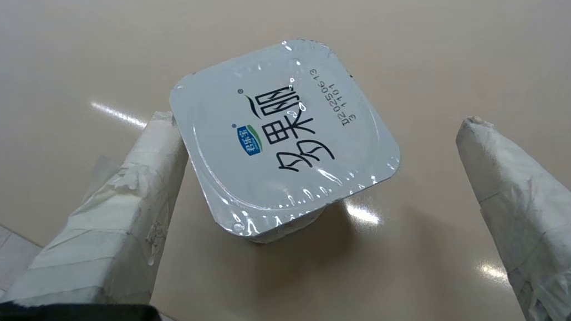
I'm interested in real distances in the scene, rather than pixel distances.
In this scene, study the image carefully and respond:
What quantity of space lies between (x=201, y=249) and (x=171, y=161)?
67 millimetres

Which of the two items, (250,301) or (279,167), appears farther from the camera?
(250,301)

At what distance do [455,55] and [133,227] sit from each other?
18.8cm

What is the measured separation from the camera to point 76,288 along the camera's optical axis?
0.219 ft

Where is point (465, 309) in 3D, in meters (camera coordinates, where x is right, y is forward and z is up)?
(0.074, 0.145, -0.061)

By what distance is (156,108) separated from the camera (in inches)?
7.70

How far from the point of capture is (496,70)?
19.0cm

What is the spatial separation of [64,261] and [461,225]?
0.150 metres

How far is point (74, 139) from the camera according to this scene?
7.53 inches

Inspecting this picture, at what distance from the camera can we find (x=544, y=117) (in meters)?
0.177

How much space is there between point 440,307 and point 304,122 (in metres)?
0.097

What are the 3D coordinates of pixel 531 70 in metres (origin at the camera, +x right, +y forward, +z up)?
(0.134, 0.189, 0.049)

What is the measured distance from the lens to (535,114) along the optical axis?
0.584ft

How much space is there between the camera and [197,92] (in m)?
0.122

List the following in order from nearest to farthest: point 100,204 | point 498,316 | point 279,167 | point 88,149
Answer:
1. point 100,204
2. point 279,167
3. point 498,316
4. point 88,149

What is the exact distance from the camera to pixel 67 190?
18.0 cm

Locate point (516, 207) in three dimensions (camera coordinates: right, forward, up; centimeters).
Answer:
(5.6, 8.5, -1.1)

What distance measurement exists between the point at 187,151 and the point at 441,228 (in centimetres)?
11.4

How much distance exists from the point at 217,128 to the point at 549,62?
187mm

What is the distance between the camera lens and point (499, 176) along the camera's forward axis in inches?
3.62

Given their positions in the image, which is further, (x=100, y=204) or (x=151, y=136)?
(x=151, y=136)

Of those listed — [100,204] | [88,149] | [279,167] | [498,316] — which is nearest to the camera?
[100,204]

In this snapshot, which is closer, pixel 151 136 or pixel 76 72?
pixel 151 136
